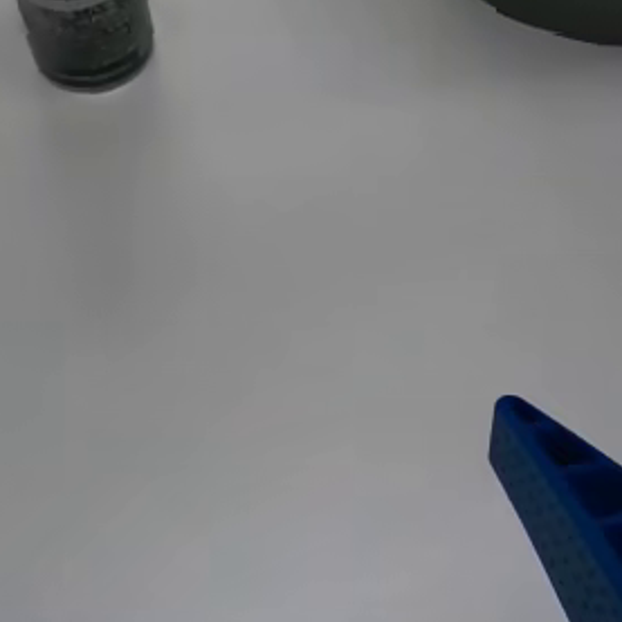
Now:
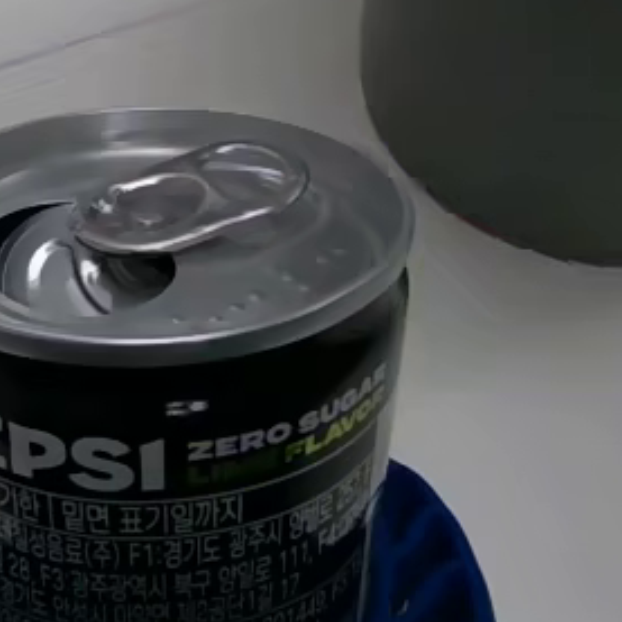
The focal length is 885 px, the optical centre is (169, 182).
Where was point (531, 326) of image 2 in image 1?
[516, 65]
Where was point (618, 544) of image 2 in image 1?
[535, 200]
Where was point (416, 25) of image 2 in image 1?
out of view
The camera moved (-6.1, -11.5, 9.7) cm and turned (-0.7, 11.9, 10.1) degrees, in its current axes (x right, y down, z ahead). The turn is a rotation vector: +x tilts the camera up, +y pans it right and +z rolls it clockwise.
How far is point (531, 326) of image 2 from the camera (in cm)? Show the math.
Match in image 1: (516, 65)
Lens distortion: small
Without the rotation = (516, 65) rotated by (0.7, -11.9, -10.1) degrees = (294, 20)
Disparity in y = 20 - 326 = -306 px
Pixels from centre = 20 - 182 = -162 px
Depth = (focal length * move down - pixels from centre * move ahead) / disparity = (885 * (-11.5) - (-162) * 9.7) / (-306) = (-10177.5 - (-1571.4)) / (-306) = -8606.1 / (-306) = 28.1 cm
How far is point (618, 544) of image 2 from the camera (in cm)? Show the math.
Match in image 1: (535, 200)
Lens distortion: small
Without the rotation = (535, 200) rotated by (0.7, -11.9, -10.1) degrees = (332, 143)
Disparity in y = 143 - 544 = -401 px
Pixels from centre = 143 - 182 = -39 px
Depth = (focal length * move down - pixels from centre * move ahead) / disparity = (885 * (-11.5) - (-39) * 9.7) / (-401) = (-10177.5 - (-378.3)) / (-401) = -9799.2 / (-401) = 24.4 cm
